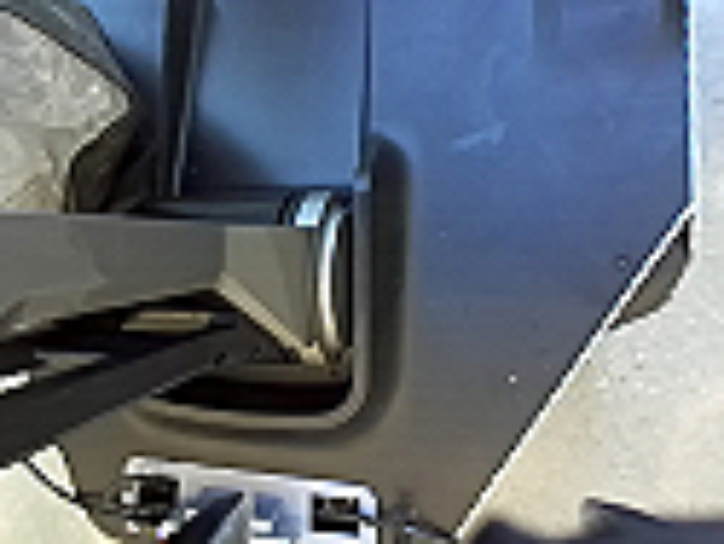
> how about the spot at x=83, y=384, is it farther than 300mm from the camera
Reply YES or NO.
NO.
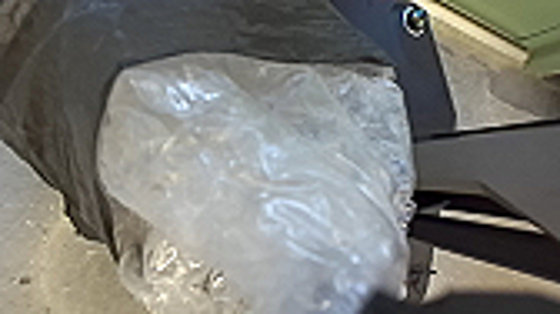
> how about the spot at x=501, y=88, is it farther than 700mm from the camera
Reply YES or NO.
YES.
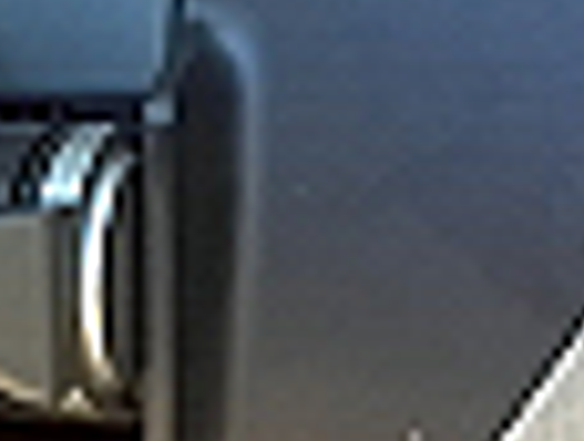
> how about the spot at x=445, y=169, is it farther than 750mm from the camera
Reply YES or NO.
NO.
